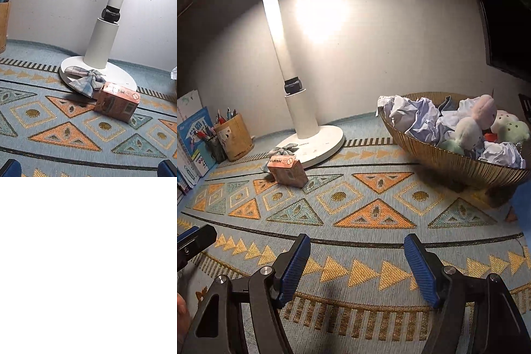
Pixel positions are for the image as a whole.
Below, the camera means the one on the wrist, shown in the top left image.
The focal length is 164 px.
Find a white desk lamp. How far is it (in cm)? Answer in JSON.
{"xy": [111, 26], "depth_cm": 27.6}
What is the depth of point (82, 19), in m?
0.34
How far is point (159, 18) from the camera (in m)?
0.33
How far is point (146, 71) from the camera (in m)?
0.42
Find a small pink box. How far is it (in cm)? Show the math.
Pixel: (118, 102)
Endpoints: (98, 95), (136, 108)
Span in the image = √((136 - 98)² + (108 - 95)²) = 40 px
Actual span ≈ 5.7 cm
Depth = focal length × actual span / span in the image = 164 × 5.7 / 40 = 23.4 cm
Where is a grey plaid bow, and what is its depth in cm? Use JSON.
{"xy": [87, 79], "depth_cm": 24.9}
